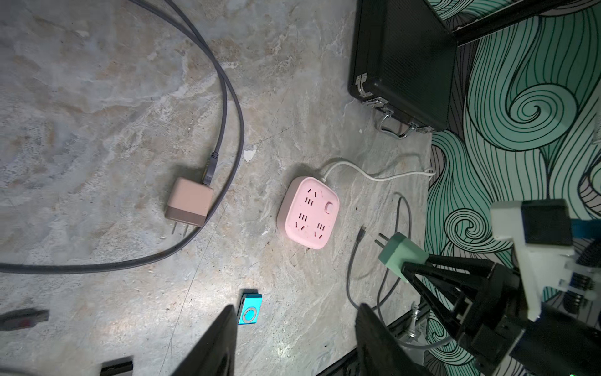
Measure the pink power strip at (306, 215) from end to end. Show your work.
Actual size ≈ 9.6 cm
Edges: (296, 241), (321, 182)
Size in the image = √((321 - 296)² + (241 - 182)²) = 64 px
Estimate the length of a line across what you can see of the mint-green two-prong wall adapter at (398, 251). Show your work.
Actual size ≈ 4.5 cm
Edges: (387, 267), (409, 239)
Size in the image = √((409 - 387)² + (267 - 239)²) = 36 px
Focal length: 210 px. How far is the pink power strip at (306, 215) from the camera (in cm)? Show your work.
Depth = focal length · actual size / size in the image = 210 · 9.6 / 64 = 31.5 cm
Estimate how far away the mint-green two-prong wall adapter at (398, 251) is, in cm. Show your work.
Depth = focal length · actual size / size in the image = 210 · 4.5 / 36 = 26.2 cm
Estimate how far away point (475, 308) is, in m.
0.202
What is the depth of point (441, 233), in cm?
65.2
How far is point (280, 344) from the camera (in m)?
0.358
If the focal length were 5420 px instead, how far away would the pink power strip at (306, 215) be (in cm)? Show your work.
Depth = focal length · actual size / size in the image = 5420 · 9.6 / 64 = 813.0 cm
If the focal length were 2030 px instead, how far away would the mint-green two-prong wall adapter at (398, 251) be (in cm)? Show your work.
Depth = focal length · actual size / size in the image = 2030 · 4.5 / 36 = 253.8 cm
